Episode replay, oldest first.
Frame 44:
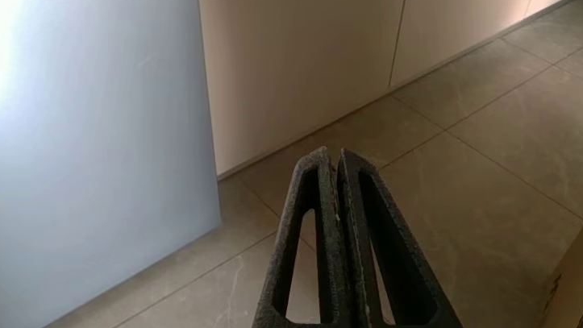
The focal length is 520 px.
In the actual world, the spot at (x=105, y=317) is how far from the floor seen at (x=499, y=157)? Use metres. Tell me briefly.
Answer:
It comes to 1.10 m.
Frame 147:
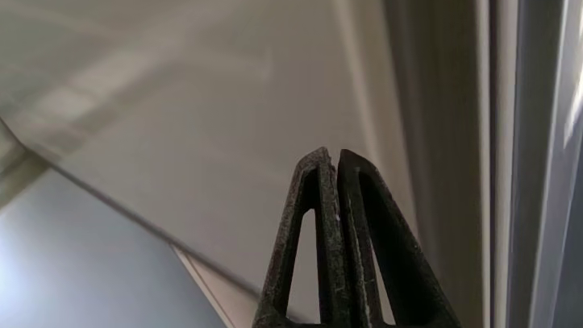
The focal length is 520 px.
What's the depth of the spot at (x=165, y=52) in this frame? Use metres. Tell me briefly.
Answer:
0.24 m or so.
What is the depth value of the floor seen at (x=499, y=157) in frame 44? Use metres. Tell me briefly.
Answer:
1.47 m.
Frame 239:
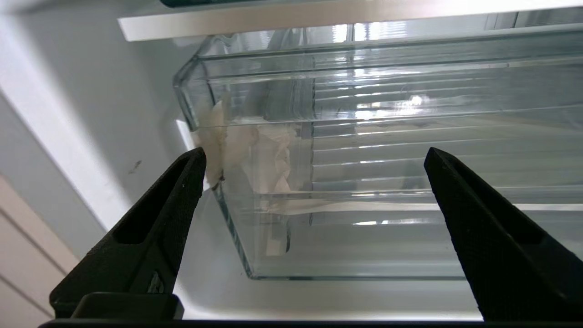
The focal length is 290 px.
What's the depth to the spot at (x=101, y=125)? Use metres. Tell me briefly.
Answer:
The camera is 0.13 m from the spot at (x=101, y=125).
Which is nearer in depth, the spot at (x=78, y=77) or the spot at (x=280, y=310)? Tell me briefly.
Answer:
The spot at (x=78, y=77), by the look of it.
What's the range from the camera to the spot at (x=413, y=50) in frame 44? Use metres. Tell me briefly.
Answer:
1.51 m.
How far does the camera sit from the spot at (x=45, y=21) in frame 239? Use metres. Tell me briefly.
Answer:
0.11 m.
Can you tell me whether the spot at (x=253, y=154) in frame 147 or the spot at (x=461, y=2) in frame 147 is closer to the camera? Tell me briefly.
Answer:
The nearer one is the spot at (x=461, y=2) in frame 147.
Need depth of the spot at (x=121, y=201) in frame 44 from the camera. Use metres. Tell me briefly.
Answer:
About 0.98 m from the camera.
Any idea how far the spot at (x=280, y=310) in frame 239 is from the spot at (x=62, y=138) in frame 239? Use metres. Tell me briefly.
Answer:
Estimated: 0.15 m.
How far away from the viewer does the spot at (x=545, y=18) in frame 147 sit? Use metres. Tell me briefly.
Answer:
Its depth is about 0.15 m.
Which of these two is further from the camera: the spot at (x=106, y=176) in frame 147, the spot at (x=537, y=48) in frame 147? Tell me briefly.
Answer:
The spot at (x=106, y=176) in frame 147, it's more distant.
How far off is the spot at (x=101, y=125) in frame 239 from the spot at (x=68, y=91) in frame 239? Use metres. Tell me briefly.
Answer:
Around 0.02 m.
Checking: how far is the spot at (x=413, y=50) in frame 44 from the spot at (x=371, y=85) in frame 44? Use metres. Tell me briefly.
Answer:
About 0.17 m, straight-line.
